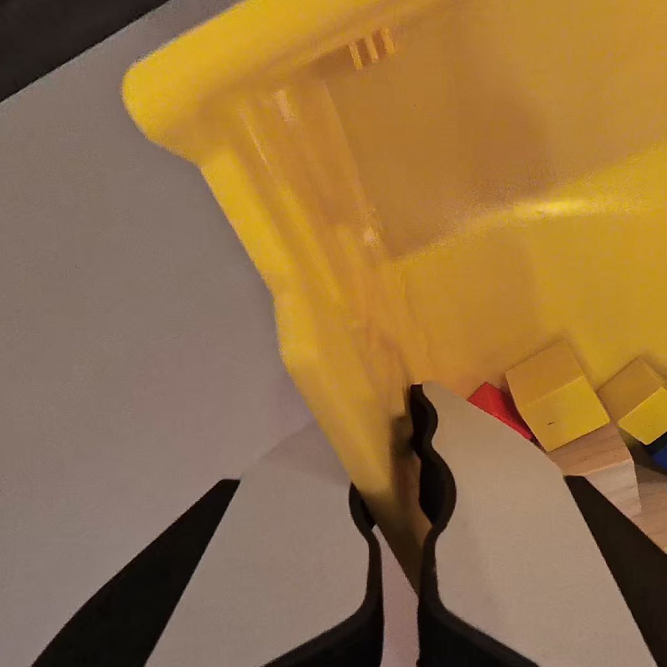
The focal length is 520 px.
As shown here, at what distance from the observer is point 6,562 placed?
0.32m

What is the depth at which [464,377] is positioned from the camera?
19.0 centimetres

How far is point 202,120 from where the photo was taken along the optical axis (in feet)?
0.26

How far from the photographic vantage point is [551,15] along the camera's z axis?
0.15 m

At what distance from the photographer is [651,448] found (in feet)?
0.58

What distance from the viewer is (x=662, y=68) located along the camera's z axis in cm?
14.9

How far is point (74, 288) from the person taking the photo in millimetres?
270

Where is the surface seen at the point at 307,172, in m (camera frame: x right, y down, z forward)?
(-0.004, -0.030, 0.115)

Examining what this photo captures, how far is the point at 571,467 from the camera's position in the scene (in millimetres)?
167

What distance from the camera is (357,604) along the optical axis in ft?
0.22

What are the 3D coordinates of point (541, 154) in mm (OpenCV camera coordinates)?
(63, -50, 160)

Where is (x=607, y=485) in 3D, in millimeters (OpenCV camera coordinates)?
(96, 54, 164)
